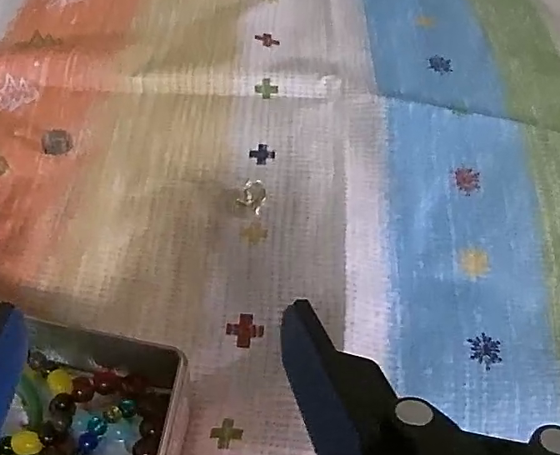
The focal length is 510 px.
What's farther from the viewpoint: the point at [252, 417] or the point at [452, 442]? The point at [252, 417].
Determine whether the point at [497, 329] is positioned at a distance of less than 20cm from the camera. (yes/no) No.
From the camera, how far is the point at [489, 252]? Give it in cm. 31.0cm.
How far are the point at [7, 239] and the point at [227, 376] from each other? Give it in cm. 15.7cm.
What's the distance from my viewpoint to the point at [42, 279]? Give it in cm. 27.3cm.
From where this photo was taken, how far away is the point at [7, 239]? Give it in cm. 28.1cm.
